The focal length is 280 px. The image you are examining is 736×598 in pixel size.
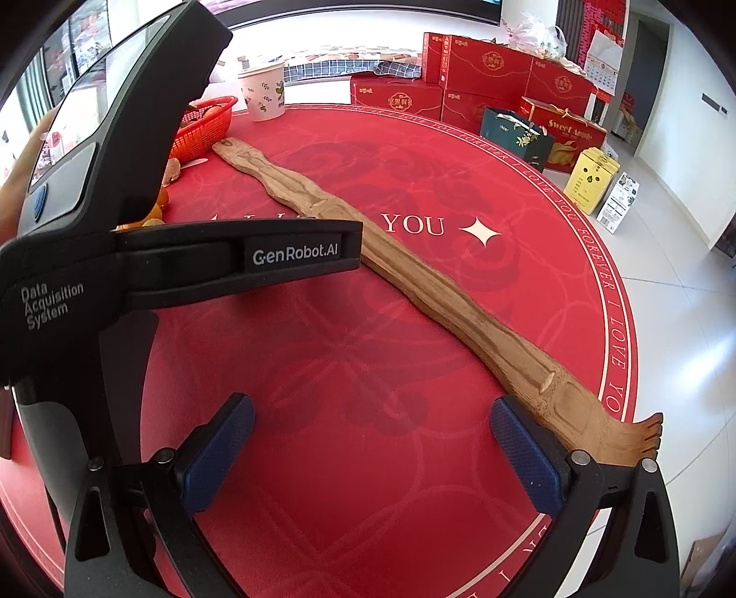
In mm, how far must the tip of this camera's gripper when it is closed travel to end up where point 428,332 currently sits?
39

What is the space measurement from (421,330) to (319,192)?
0.122m

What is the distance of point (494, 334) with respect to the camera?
0.401ft

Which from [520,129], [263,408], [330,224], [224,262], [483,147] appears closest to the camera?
[224,262]

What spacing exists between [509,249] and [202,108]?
1.394ft

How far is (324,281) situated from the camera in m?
0.150

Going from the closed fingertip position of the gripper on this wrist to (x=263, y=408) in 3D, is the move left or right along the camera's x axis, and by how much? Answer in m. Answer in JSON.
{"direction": "left", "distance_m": 0.048}

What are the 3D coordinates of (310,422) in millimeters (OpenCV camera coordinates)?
(-25, 45, 111)

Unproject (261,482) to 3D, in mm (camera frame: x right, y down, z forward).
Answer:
(-45, 69, 96)

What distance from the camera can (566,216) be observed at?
0.616 feet

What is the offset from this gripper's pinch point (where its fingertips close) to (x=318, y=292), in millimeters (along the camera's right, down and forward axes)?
(-28, -48, 17)

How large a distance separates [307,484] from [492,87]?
1435 millimetres

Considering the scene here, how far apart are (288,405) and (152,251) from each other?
0.284ft

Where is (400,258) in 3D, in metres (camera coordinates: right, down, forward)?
(0.016, -0.030, 0.147)

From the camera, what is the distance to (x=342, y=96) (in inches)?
45.06

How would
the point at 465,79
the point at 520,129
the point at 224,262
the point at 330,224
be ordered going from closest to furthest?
the point at 224,262, the point at 330,224, the point at 520,129, the point at 465,79

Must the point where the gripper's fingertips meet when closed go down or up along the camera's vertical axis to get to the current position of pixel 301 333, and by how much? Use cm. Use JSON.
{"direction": "up", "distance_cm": 2.8}

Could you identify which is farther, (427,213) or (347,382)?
(427,213)

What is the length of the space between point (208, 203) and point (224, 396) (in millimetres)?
173

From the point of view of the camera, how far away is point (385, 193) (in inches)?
7.67

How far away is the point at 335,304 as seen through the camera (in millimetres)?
142

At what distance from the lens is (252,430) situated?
107mm

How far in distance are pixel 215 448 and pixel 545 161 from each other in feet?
4.172

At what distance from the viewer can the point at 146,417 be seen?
10.7 centimetres

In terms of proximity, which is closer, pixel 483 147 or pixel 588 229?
pixel 588 229

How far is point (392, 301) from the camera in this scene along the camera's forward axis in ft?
0.469
